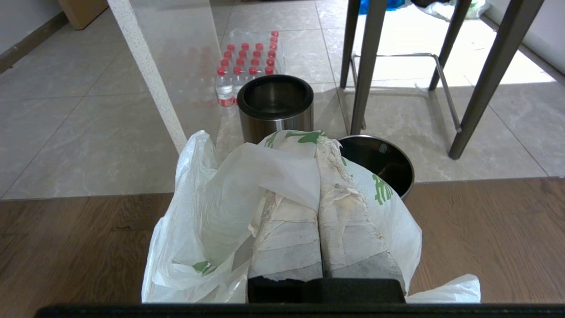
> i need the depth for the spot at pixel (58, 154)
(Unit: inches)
About 43.4 inches from the camera.
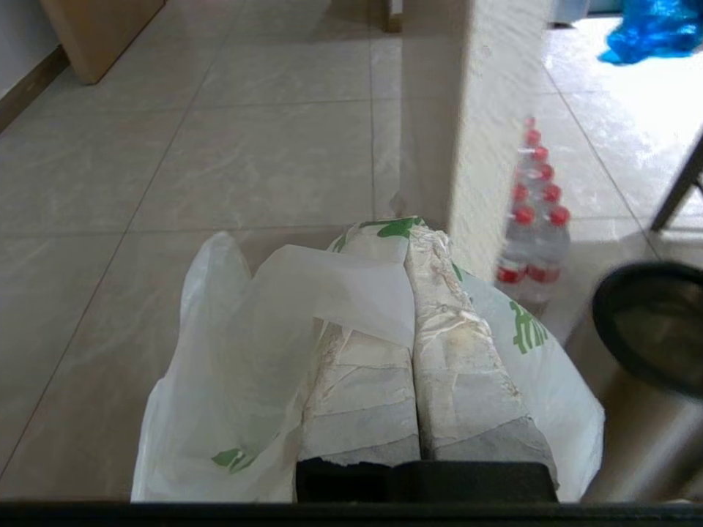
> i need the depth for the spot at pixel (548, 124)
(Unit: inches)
About 54.5 inches from the camera.
